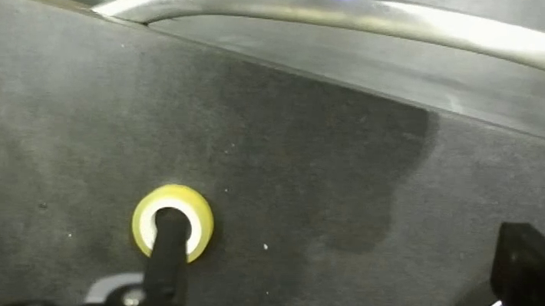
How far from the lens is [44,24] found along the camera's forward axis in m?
0.318

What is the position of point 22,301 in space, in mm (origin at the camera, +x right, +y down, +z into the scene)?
(-161, 95, 349)

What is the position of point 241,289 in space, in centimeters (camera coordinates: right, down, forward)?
(-1.9, 8.1, 33.0)

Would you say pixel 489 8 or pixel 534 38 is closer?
pixel 534 38

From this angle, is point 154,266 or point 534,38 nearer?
point 154,266

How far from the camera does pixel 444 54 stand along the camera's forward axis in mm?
1110

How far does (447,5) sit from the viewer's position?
109.8 centimetres

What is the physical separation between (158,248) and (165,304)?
0.082ft

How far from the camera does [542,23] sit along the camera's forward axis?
3.555 ft

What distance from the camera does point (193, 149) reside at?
0.320 meters

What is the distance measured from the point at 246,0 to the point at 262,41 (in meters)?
0.783

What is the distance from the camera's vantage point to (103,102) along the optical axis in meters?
0.322

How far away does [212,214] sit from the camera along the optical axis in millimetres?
325

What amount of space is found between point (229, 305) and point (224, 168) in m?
0.084

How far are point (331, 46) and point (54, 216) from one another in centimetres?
87.5

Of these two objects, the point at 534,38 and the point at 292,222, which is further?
the point at 534,38

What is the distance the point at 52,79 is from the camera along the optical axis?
0.323m
